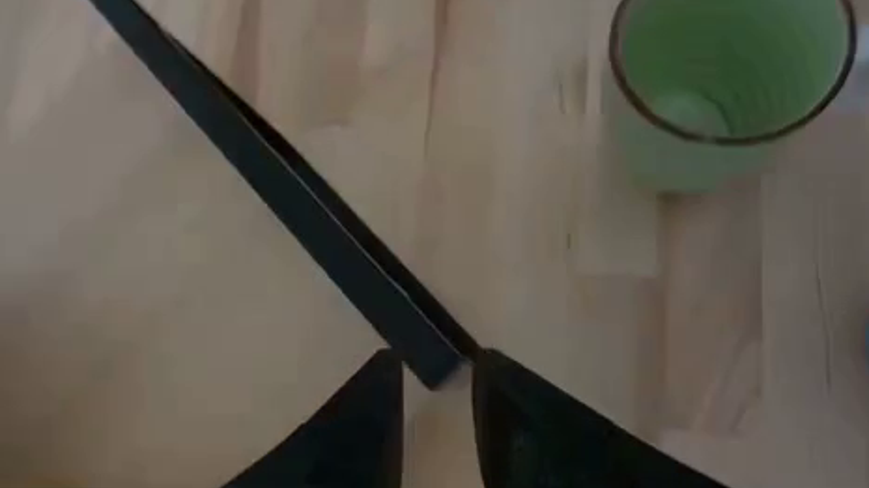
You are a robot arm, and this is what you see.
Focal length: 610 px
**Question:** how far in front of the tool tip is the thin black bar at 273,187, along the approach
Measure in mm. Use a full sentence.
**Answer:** Along the gripper's pointing direction, the thin black bar at 273,187 lies ahead of the fingertips by 91 millimetres.

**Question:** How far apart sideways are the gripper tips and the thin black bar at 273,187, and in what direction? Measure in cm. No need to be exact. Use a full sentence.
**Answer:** The side-to-side move that centers the gripper on the thin black bar at 273,187 is 5 centimetres left.

